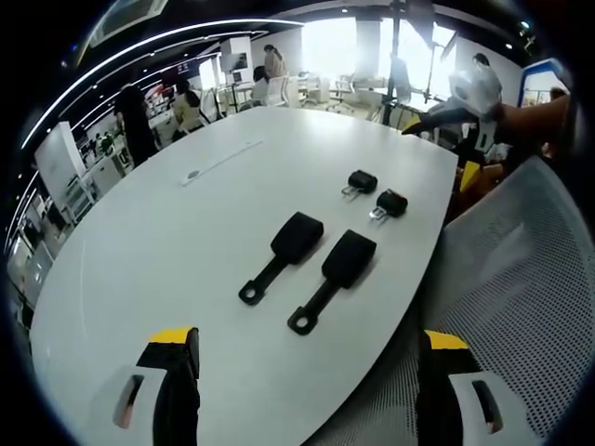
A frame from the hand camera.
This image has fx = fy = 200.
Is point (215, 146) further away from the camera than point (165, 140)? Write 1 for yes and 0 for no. 0
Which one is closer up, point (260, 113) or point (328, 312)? point (328, 312)
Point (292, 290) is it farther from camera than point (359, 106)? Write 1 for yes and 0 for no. 0
